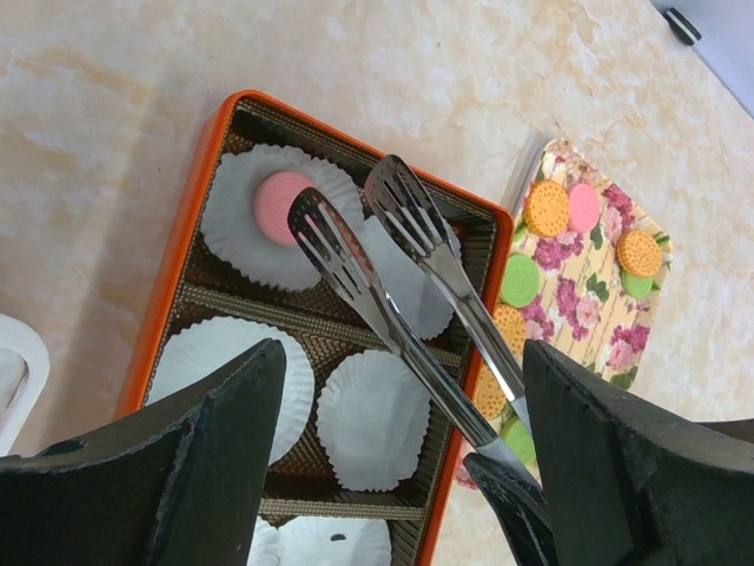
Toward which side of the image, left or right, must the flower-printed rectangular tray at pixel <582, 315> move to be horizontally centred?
left

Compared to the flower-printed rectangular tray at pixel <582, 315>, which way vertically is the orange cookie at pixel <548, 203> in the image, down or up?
up

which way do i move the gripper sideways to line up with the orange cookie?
right

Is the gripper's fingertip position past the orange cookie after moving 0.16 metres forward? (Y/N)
N

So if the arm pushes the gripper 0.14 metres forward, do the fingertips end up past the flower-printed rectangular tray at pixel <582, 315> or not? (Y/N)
N

